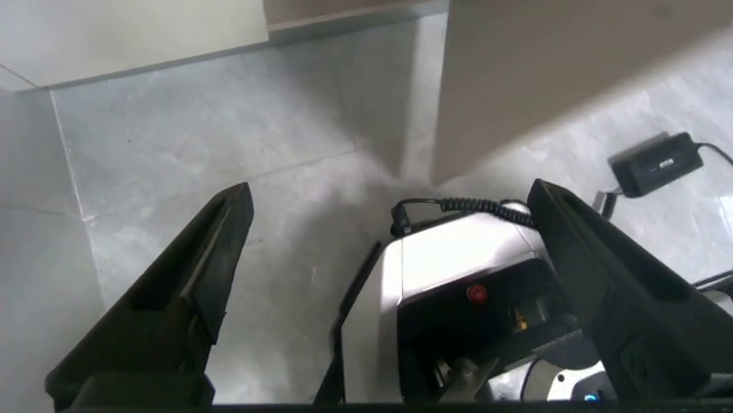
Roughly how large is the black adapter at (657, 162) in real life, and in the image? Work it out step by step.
True size ≈ 21.0 cm
Edge pixels: (617, 181), (696, 144)
Size in pixels = √((696 − 617)² + (181 − 144)²) = 87 px
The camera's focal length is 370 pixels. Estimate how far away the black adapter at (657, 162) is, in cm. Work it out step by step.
Depth = focal length × true size / size in pixels = 370 × 21.0 / 87 = 89.3 cm
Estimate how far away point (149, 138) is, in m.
0.767
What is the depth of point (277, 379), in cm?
77.1
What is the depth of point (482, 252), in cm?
58.7
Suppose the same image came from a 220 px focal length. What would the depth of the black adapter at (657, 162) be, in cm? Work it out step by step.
Depth = focal length × true size / size in pixels = 220 × 21.0 / 87 = 53.1 cm
